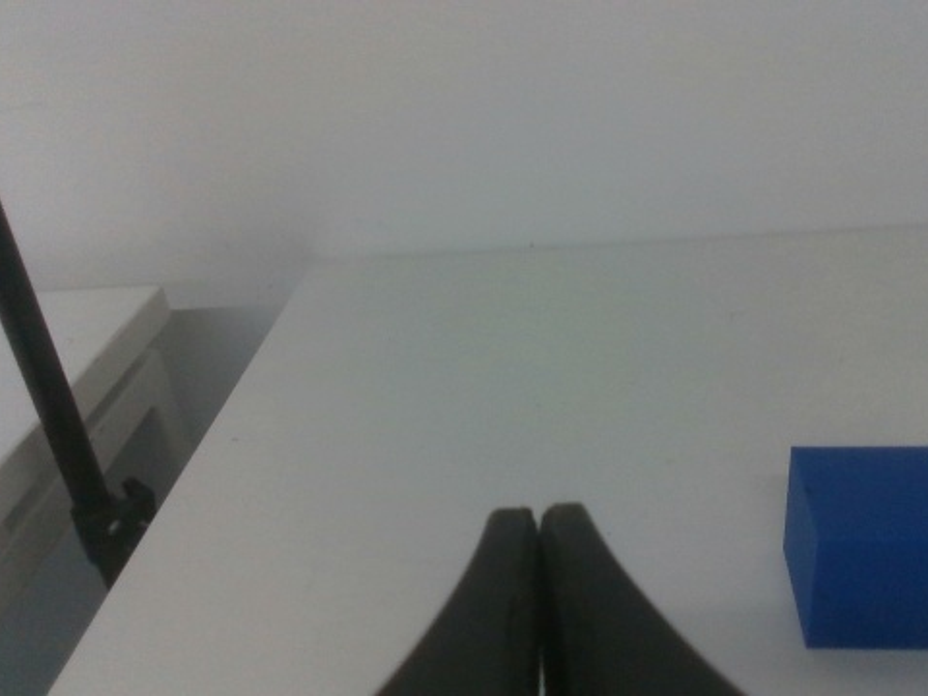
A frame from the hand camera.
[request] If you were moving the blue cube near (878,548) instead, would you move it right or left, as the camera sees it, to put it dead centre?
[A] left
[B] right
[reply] A
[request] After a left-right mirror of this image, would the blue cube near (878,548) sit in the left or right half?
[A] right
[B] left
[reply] B
